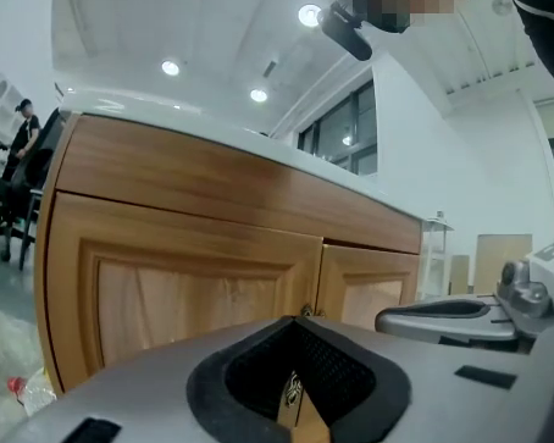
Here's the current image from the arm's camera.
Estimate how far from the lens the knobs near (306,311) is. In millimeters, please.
about 196 millimeters
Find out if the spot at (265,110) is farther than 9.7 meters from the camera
no
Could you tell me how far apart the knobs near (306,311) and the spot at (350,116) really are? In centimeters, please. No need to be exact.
about 486 centimeters
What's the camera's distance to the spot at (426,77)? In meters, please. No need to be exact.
about 1.40 meters
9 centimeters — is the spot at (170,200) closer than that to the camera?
no
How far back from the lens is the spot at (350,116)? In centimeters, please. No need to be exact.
about 388 centimeters
